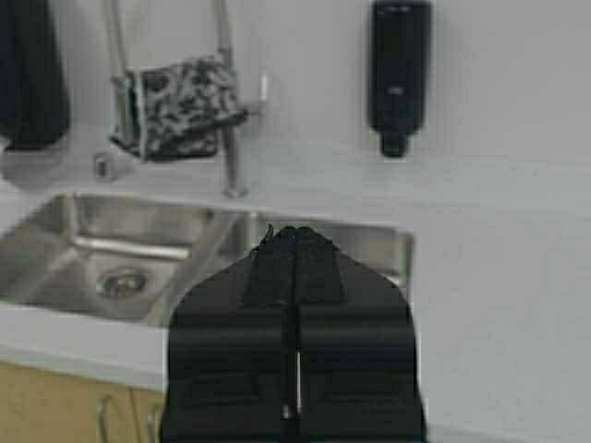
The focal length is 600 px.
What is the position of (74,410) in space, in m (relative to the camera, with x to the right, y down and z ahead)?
(-0.334, 0.281, 0.820)

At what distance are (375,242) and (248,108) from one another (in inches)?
13.07

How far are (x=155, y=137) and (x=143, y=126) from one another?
55 mm

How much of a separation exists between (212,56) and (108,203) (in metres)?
0.375

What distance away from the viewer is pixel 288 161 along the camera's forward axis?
3.851 feet

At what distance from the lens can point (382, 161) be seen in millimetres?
1134

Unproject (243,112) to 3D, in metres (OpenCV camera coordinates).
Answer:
(-0.128, -0.167, 1.042)

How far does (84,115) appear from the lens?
4.023 feet

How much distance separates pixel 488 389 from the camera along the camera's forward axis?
71.1 centimetres

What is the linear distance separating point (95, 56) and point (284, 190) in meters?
0.455

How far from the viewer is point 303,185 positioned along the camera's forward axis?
118.6 centimetres

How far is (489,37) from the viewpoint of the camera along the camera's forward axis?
1006 mm

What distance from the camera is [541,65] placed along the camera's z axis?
1.010m

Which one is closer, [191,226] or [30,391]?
[30,391]

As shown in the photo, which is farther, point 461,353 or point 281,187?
point 281,187

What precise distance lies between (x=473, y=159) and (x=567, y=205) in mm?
197

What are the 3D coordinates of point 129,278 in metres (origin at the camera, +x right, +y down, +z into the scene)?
(-0.361, 0.137, 1.150)

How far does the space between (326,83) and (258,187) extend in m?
0.250

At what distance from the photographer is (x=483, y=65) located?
102.7cm

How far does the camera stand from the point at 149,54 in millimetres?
1146
